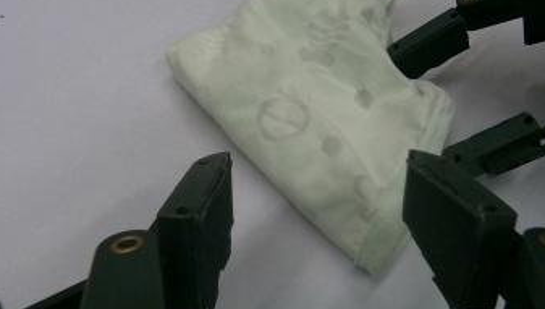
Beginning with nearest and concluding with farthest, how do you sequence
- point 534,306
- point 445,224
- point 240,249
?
1. point 534,306
2. point 445,224
3. point 240,249

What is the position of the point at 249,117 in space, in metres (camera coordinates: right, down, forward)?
(-0.009, -0.015, 0.146)

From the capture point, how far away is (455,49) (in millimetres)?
164

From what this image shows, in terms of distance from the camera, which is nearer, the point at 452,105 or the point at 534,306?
the point at 534,306

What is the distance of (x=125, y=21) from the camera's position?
0.641ft

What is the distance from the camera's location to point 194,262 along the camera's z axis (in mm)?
71

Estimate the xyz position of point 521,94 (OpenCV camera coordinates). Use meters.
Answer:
(0.135, -0.032, 0.185)

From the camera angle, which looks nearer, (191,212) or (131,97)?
(191,212)

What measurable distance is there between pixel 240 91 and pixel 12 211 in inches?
3.88

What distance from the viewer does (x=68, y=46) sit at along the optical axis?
0.183m

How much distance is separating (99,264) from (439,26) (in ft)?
0.526

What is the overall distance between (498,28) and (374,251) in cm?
17.9

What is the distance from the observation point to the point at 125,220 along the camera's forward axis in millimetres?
135

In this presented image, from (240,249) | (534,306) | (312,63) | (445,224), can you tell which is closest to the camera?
(534,306)

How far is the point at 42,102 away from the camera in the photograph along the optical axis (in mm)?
163

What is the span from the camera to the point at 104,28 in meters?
0.192

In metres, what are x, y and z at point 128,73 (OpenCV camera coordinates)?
(-0.071, -0.040, 0.175)

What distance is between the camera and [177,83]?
6.86 inches

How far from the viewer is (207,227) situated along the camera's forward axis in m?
0.075

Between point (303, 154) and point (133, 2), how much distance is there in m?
0.144

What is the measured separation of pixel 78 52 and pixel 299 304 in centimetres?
16.1

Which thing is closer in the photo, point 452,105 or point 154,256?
point 154,256
